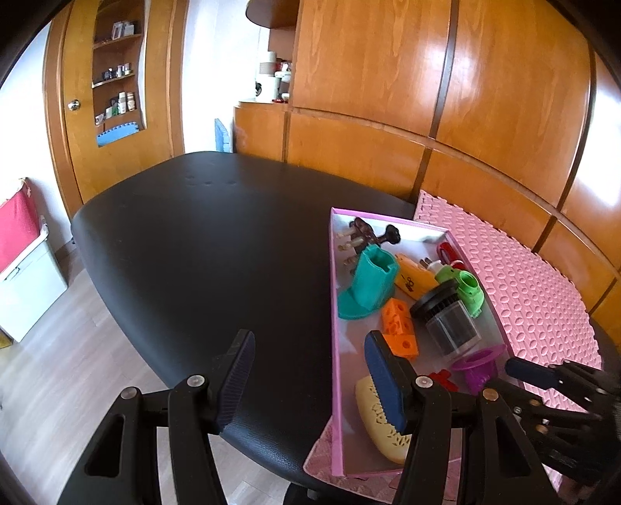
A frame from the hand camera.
At what distance from the camera does the orange block @ x=397, y=326 appear? Roughly is fine. 19 centimeters.
At what distance from the camera does the point at x=357, y=194 appear? Roughly is fine. 51 centimeters.
At what distance from the camera does the dark cylinder @ x=446, y=315 appear? Roughly is fine. 18 centimeters.
